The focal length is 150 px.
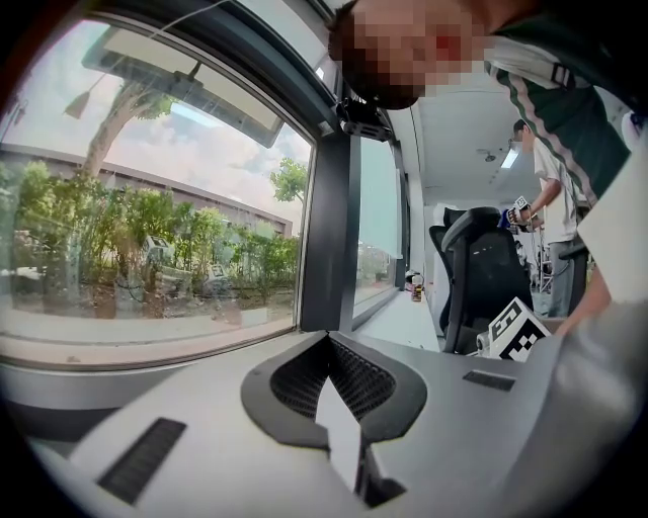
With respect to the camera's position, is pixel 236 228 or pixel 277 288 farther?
pixel 277 288

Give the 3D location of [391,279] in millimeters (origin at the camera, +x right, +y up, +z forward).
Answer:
(698, -233, 1514)

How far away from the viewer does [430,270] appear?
219.2 centimetres

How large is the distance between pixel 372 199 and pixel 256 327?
0.836m

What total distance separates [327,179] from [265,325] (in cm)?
39.2

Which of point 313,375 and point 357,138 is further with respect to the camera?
point 357,138

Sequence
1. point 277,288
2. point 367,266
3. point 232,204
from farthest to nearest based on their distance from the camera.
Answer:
1. point 367,266
2. point 277,288
3. point 232,204

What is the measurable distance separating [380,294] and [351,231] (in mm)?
838

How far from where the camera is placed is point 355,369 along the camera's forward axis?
0.072m

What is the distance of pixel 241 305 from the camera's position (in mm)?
273

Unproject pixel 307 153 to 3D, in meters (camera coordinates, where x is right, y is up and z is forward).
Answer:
(-0.051, 0.309, 0.399)

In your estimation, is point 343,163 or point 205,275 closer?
point 205,275

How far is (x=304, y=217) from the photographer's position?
39.7 cm

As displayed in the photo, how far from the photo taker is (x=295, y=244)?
386 mm

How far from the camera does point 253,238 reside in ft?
0.959

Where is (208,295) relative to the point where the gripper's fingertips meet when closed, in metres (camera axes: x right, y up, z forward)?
(-0.207, -0.013, 0.111)

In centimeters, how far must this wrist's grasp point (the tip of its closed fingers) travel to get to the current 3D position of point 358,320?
50.6

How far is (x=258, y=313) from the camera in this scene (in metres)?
0.305

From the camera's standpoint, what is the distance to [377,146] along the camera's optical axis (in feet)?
3.275

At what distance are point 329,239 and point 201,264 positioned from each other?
0.264 metres

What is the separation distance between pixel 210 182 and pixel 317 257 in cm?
27.3

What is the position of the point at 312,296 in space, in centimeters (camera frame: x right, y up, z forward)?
(-3.0, -9.8, 36.9)

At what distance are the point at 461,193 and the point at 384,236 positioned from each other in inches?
154.86

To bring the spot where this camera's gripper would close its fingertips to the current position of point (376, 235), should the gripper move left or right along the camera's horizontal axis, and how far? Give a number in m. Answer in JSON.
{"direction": "right", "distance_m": 0.308}

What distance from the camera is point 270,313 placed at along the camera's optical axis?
13.00 inches

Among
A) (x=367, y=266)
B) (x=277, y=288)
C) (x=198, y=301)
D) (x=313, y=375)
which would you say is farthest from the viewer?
(x=367, y=266)

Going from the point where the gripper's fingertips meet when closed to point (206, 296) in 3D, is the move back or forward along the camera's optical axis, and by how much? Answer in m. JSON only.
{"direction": "forward", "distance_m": 0.108}
